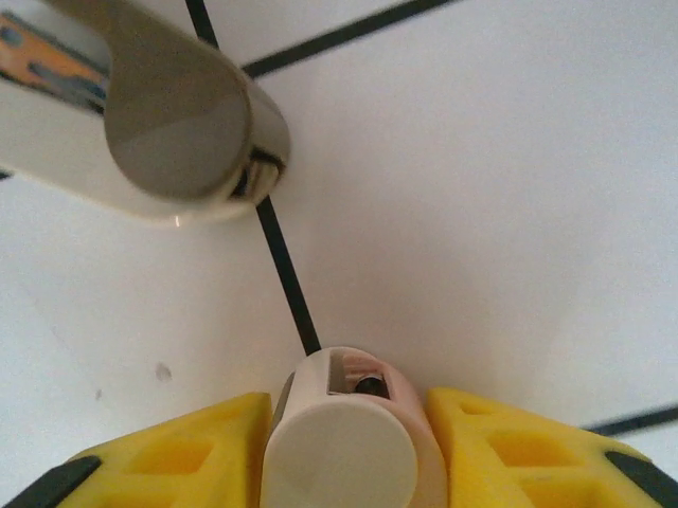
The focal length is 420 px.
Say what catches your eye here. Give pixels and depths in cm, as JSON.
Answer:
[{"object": "cream stapler", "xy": [341, 450], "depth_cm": 6.8}]

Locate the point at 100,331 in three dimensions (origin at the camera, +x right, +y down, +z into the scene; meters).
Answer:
(-0.059, 0.018, 0.102)

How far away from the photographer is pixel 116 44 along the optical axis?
0.225 feet

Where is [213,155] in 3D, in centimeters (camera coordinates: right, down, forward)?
(-2.1, -1.7, 6.9)

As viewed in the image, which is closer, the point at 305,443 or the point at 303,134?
the point at 305,443

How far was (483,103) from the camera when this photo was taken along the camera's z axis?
8.8 centimetres

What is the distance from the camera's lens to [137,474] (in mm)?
60

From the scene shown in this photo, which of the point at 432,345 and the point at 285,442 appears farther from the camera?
the point at 432,345

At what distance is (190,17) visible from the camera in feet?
0.305

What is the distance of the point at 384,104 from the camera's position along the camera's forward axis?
0.296ft

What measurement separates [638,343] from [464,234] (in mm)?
44

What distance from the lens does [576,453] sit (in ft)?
0.204

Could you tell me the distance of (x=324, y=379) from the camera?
0.079 metres

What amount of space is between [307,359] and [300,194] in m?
0.037

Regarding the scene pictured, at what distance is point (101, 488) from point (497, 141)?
0.093 m

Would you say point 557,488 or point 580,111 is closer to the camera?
point 557,488

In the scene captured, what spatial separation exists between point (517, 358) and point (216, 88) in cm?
8.1

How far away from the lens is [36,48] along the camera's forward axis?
0.076 m
